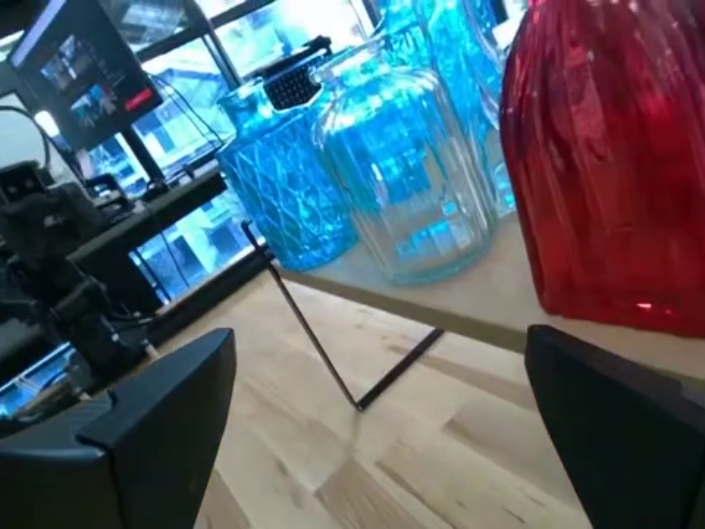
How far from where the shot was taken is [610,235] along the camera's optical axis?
0.125 meters

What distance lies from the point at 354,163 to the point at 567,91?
0.092 meters

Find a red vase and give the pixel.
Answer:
(657, 162)

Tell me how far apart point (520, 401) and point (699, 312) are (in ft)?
0.719

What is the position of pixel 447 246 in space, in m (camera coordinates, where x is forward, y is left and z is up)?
(0.202, -0.040, 0.008)

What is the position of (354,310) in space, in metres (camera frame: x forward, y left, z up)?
(0.533, -0.002, -0.052)

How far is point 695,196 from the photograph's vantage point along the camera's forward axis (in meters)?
0.109

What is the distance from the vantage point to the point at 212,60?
366.8cm

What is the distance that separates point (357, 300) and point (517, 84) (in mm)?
143

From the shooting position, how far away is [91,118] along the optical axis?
1270mm

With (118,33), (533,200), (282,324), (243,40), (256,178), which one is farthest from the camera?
(243,40)

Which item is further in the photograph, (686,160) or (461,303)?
(461,303)

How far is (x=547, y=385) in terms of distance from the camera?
0.097 m

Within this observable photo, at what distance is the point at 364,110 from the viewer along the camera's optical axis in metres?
0.184

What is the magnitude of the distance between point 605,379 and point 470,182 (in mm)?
134

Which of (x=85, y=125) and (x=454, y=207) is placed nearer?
(x=454, y=207)

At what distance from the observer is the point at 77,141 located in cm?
137.2

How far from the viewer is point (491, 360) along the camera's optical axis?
36.6 cm
